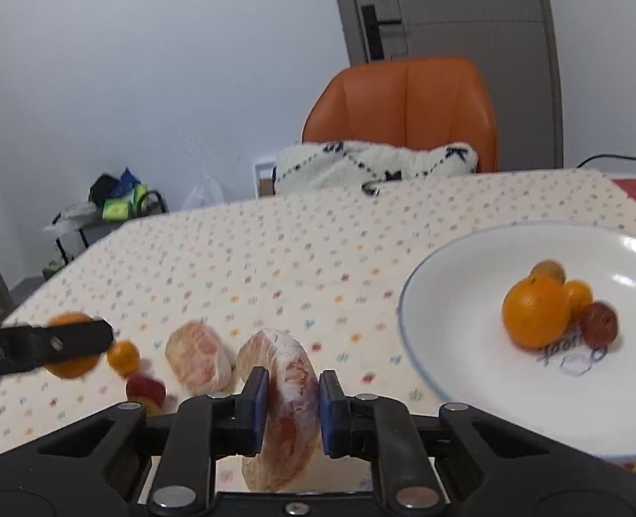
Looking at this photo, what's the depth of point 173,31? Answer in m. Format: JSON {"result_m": 1.551}
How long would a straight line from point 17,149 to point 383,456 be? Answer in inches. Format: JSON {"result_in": 103.5}
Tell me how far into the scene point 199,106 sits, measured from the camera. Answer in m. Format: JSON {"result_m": 1.700}
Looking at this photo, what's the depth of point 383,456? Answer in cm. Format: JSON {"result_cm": 7.0}
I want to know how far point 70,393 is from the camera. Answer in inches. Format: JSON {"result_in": 9.8}
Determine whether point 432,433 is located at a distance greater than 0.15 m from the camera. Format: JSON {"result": false}
